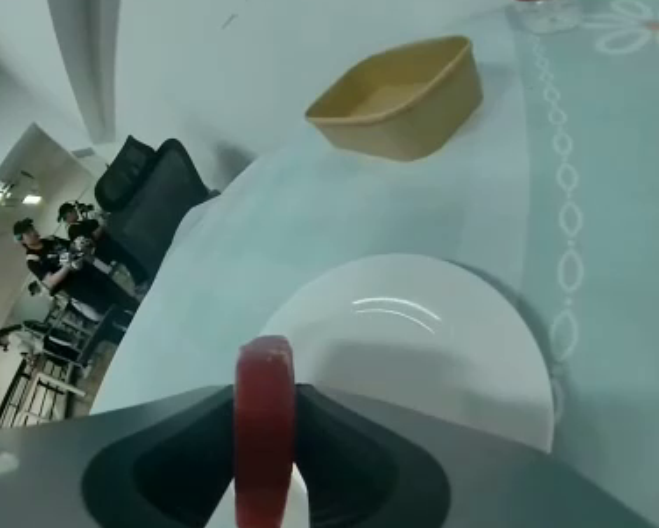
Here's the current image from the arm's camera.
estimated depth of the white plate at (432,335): 121 millimetres
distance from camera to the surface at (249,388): 80 millimetres
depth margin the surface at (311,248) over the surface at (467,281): 91 millimetres
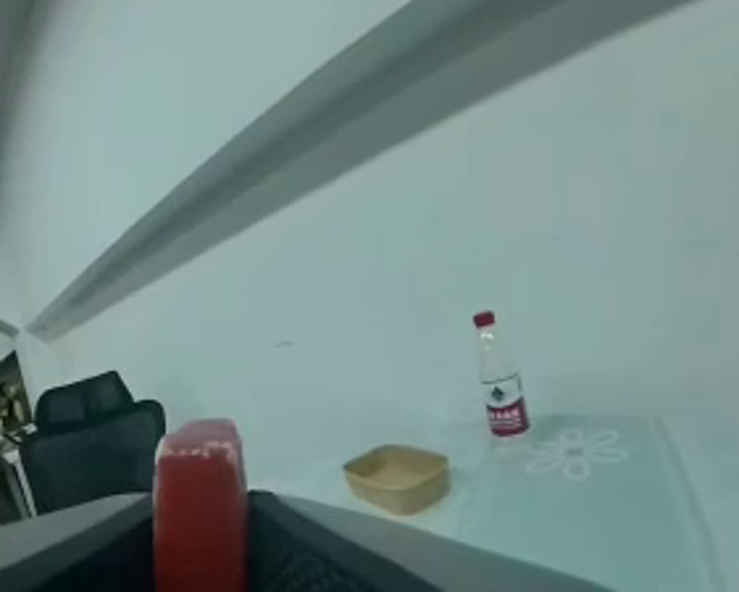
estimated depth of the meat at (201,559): 77 millimetres
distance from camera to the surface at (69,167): 1285 millimetres
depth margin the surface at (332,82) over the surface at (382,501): 235 millimetres
